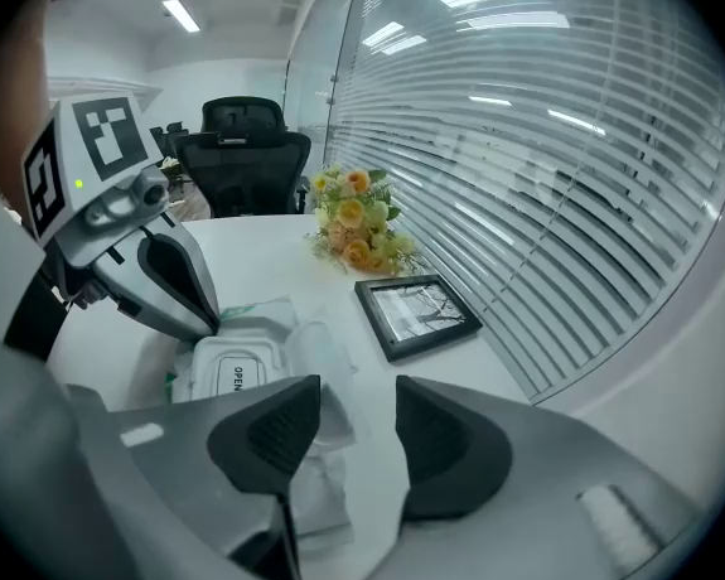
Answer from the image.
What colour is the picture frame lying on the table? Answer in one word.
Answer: Black
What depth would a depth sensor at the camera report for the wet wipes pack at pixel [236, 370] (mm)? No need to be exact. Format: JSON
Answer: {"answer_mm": 118}
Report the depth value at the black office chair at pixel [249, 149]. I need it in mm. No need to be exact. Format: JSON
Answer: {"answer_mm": 532}
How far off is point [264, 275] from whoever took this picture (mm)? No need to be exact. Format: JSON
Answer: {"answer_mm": 253}
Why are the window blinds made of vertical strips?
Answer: The blinds aren't made of vertical strips; their slats run horizontally.
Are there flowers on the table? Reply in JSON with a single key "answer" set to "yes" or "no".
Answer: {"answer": "yes"}
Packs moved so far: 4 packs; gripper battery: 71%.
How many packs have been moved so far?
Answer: So far, 4 packs have been moved.
